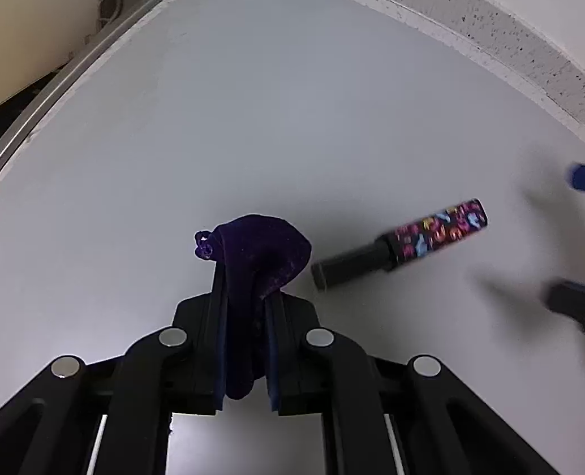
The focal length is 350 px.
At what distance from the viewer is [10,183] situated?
17.9 cm

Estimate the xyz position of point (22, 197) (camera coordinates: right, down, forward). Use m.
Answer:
(-0.177, -0.020, 0.179)

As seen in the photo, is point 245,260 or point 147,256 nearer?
point 245,260

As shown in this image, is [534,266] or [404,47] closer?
[534,266]

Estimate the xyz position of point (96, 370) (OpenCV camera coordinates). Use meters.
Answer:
(-0.047, 0.035, 0.073)

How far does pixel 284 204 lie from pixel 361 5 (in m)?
0.249

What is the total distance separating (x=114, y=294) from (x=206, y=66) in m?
0.181

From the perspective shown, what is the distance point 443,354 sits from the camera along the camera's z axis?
202 millimetres

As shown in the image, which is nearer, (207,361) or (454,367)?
(207,361)

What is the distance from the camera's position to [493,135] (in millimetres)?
274

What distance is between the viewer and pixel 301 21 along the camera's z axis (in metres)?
0.276

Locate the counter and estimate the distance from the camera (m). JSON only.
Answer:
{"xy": [185, 113], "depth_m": 0.222}

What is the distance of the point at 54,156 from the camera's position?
192 millimetres

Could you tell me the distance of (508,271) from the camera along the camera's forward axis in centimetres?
23.1

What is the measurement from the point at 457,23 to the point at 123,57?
35.1 centimetres

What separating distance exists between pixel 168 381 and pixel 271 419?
0.399 feet

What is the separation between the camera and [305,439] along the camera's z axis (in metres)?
0.173

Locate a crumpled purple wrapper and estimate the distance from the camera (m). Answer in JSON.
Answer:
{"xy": [262, 254], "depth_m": 0.111}

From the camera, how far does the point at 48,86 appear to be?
0.660 feet
